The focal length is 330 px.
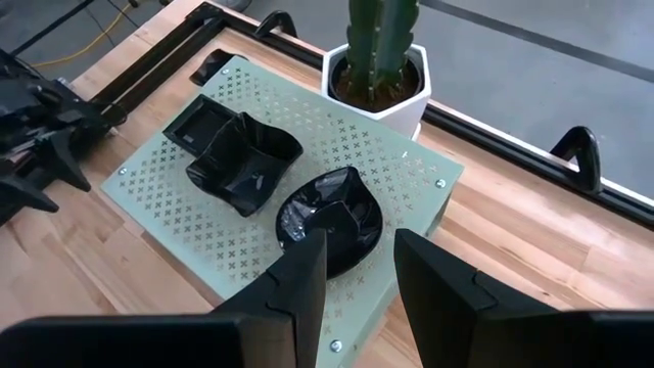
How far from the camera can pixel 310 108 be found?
0.38m

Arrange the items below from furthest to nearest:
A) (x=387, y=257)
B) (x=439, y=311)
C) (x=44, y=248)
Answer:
(x=44, y=248), (x=387, y=257), (x=439, y=311)

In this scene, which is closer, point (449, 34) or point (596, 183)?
point (596, 183)

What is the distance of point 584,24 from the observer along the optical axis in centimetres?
167.6

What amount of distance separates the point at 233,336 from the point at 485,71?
1863 millimetres

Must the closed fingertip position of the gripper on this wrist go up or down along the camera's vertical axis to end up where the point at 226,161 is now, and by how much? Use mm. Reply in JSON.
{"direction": "up", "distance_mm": 41}

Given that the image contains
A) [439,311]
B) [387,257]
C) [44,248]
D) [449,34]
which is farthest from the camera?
[449,34]

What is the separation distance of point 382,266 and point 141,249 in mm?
389

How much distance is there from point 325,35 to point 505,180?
1692mm

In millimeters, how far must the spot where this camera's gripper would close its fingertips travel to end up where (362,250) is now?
164

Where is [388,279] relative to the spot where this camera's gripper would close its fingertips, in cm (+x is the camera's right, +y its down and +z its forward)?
(3.7, 6.3, 17.1)

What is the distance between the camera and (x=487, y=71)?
1.63 metres

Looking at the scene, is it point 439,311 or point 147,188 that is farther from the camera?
point 147,188

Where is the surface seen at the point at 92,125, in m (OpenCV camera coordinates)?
(-0.422, -0.102, 0.575)

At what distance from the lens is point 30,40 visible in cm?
225.7

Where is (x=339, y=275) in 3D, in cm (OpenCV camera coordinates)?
(0.6, 7.6, 27.3)

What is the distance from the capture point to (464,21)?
5.903 feet

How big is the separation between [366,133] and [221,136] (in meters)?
0.15

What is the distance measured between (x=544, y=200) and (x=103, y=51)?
2.61m

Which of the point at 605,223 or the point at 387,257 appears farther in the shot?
the point at 605,223

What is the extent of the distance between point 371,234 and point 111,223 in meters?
0.45

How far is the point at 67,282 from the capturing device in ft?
1.58

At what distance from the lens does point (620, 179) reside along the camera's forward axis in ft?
4.25

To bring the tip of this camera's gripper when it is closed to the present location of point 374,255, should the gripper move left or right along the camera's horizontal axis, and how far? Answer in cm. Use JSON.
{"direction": "right", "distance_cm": 2.6}

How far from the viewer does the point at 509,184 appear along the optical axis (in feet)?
1.51

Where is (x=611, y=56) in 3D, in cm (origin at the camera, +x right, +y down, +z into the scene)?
(133.0, -60.5, 156.2)

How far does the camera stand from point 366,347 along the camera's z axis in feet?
1.29
